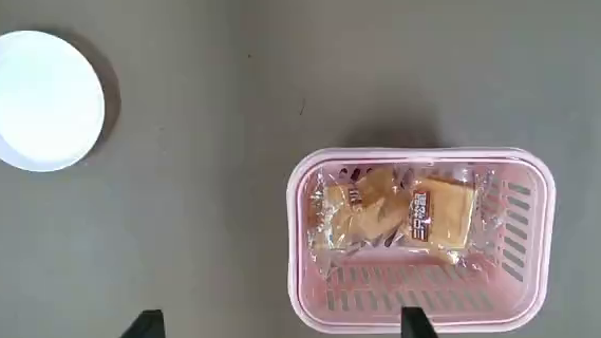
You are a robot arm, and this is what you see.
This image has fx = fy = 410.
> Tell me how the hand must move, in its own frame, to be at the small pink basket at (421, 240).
right 0.137 meters, down 0.065 meters and forward 0.309 meters
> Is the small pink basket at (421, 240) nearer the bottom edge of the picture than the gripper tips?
no
